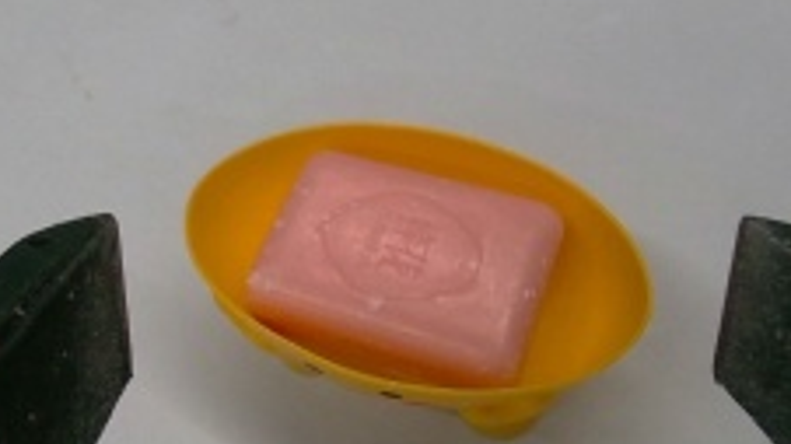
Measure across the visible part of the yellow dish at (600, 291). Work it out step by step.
Physical size ≈ 12.5 cm
Opposite edges: (197, 189), (633, 340)
Size in the image = √((633 − 197)² + (340 − 189)²) = 461 px
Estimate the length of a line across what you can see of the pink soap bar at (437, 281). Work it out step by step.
Physical size ≈ 7.2 cm
Opposite edges: (270, 237), (534, 307)
Size in the image = √((534 − 270)² + (307 − 237)²) = 273 px
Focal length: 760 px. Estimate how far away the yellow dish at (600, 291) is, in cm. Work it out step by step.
Distance = focal length × physical size ÷ size in the image = 760 × 12.5 ÷ 461 = 20.6 cm
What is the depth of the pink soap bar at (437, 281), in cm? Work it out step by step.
Distance = focal length × physical size ÷ size in the image = 760 × 7.2 ÷ 273 = 20.0 cm
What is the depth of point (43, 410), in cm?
7.5
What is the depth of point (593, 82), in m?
0.288
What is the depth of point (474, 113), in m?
0.289
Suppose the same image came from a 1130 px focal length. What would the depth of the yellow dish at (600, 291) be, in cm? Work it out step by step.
Distance = focal length × physical size ÷ size in the image = 1130 × 12.5 ÷ 461 = 30.6 cm
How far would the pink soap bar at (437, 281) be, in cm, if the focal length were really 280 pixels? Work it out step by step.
Distance = focal length × physical size ÷ size in the image = 280 × 7.2 ÷ 273 = 7.4 cm
